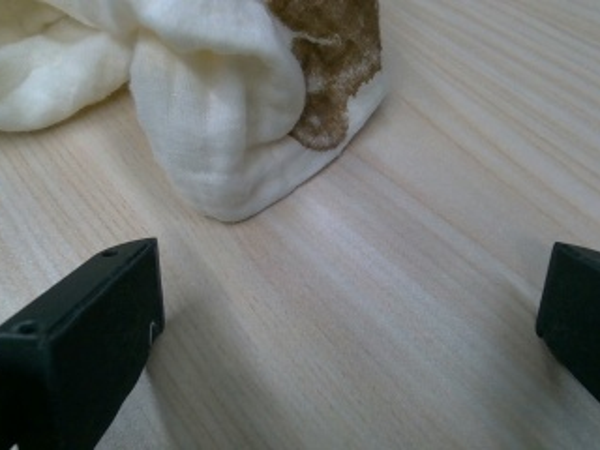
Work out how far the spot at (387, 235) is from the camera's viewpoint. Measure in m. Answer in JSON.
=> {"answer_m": 0.110}
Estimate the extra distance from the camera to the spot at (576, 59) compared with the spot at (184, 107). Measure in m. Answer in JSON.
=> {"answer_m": 0.048}
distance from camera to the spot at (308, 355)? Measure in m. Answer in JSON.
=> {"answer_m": 0.096}
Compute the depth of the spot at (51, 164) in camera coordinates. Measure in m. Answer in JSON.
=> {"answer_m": 0.123}
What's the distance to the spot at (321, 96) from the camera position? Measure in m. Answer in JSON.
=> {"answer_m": 0.113}
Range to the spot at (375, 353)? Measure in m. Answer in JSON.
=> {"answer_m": 0.095}
